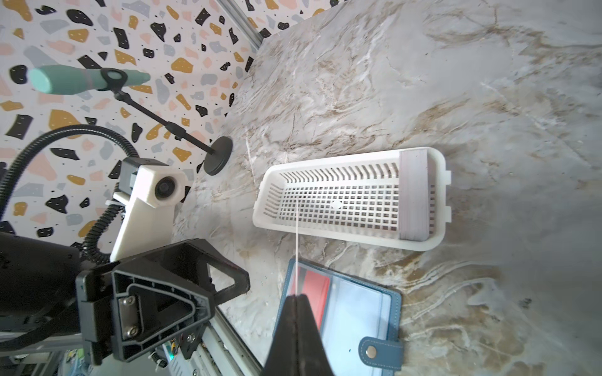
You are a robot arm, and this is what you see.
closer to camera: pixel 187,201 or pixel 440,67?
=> pixel 440,67
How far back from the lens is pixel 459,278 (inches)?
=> 8.0 inches
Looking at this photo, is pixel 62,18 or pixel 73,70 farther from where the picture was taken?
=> pixel 62,18
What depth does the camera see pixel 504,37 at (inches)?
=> 10.3 inches
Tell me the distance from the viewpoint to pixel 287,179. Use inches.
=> 15.5 inches
